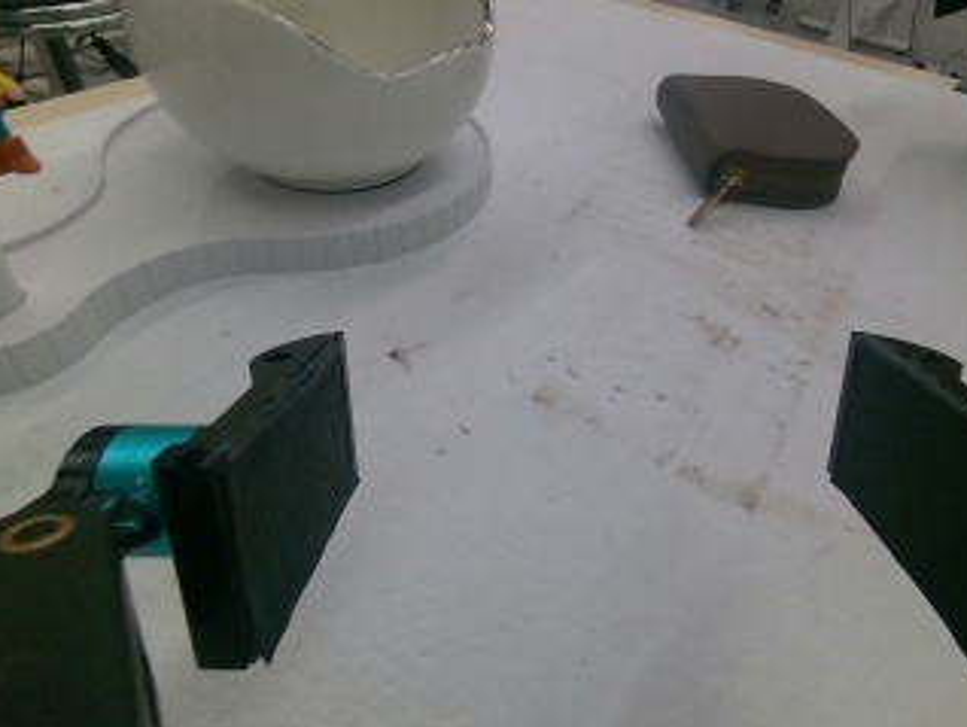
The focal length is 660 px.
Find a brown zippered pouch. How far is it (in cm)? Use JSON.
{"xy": [755, 132], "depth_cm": 32.7}
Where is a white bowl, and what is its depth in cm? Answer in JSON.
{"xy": [323, 86], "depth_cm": 21.7}
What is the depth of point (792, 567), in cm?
17.5
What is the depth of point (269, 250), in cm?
24.5
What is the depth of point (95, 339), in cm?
21.1
